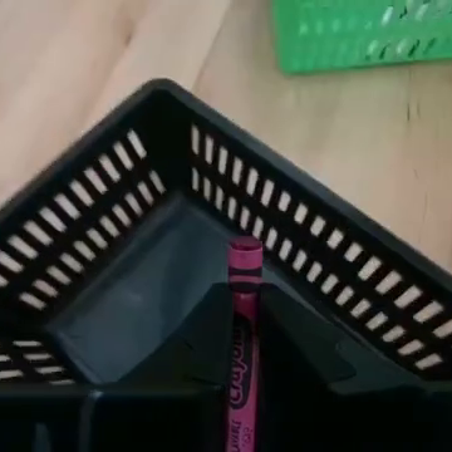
> Right or left: which direction should I push the green tray at (x=335, y=33) to widen its gap from the photo's centre line?
Right
> If arms enter from the left and right edges of the photo and the nearer arm always does the grasp, should the right arm take the green tray at (x=335, y=33)?
Yes
> If we cropped this photo down to only its left half, would the part of the black basket at (x=57, y=296) still be in it?
Yes
